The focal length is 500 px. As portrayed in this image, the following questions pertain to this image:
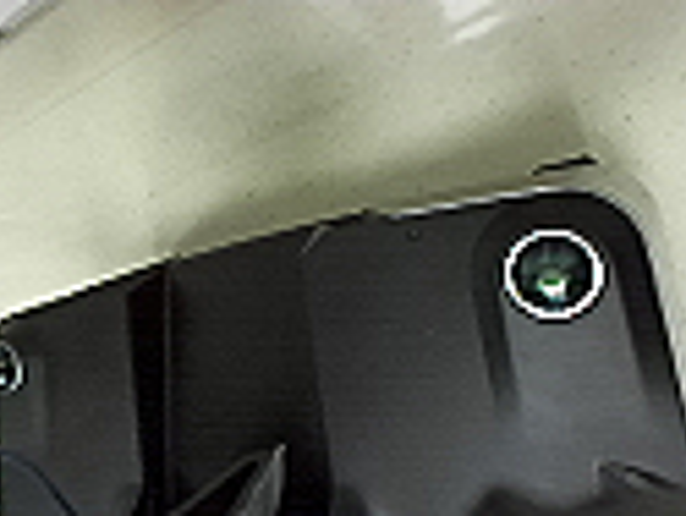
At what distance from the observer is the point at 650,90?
0.51 meters

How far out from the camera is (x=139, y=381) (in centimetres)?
45.6

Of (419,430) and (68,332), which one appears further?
(68,332)

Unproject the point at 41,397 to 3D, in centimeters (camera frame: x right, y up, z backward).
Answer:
(-29.8, -13.9, -50.2)

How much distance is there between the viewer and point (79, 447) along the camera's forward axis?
18.60 inches

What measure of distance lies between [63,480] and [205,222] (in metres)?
0.40

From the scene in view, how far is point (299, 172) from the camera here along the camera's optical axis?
694 millimetres

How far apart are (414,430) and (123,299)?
0.29m

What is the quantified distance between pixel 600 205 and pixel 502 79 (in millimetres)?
337

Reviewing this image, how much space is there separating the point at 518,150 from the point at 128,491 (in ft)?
1.73

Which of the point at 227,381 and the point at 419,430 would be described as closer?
the point at 419,430

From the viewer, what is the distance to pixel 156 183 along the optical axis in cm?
80.2

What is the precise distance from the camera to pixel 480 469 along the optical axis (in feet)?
1.03

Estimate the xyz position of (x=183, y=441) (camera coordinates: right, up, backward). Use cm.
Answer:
(-14.7, -17.1, -46.6)

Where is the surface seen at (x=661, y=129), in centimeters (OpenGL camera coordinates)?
(33.5, 13.6, -50.9)

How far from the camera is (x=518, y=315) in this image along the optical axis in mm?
308

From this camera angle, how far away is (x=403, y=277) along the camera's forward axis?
343mm

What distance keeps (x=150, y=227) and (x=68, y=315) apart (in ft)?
1.11

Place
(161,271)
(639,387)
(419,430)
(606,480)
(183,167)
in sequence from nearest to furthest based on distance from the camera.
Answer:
(606,480), (639,387), (419,430), (161,271), (183,167)

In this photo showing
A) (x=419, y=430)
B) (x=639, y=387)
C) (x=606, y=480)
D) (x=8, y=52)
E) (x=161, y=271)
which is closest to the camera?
(x=606, y=480)

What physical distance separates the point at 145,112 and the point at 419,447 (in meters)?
0.69

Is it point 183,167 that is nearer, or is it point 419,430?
point 419,430

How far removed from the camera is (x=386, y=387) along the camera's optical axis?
344mm
